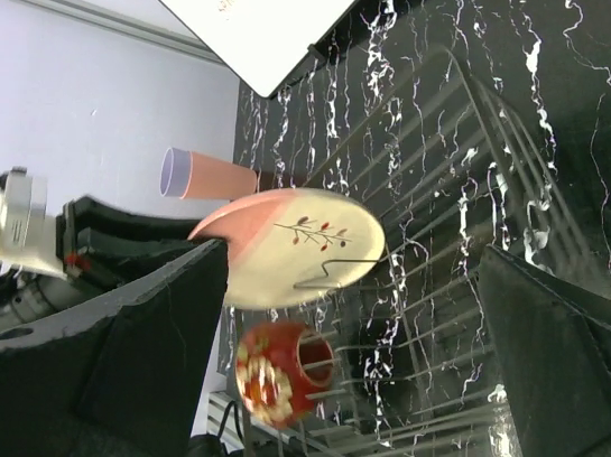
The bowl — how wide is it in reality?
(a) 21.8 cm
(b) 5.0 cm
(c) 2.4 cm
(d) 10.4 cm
d
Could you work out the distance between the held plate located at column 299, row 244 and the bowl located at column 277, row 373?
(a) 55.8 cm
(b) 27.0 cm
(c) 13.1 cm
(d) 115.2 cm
c
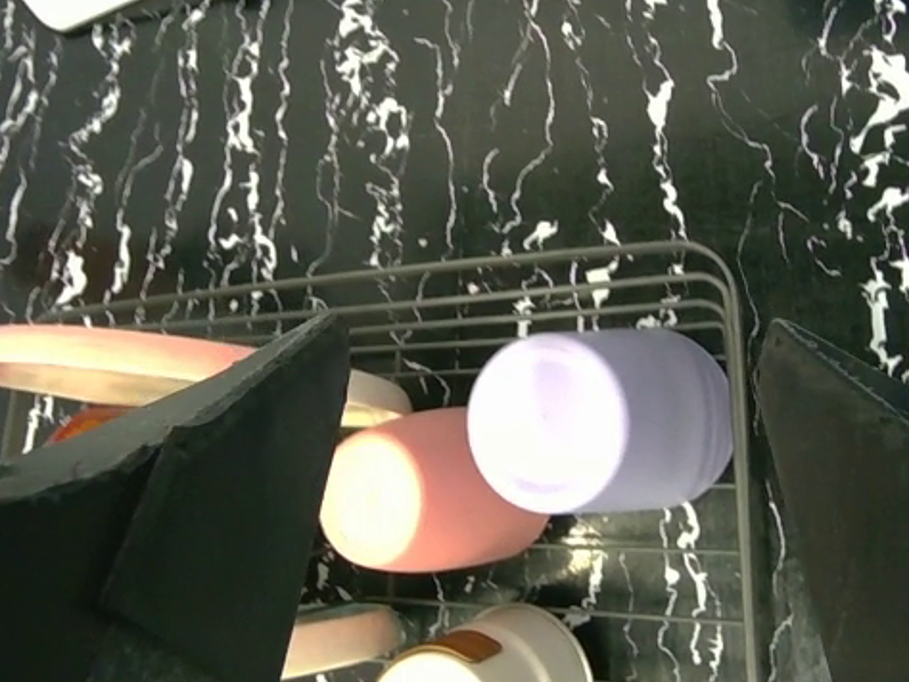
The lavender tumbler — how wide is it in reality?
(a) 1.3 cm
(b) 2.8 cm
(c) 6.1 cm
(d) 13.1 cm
c
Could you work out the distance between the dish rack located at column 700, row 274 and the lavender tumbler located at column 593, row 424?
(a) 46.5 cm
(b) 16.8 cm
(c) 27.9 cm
b
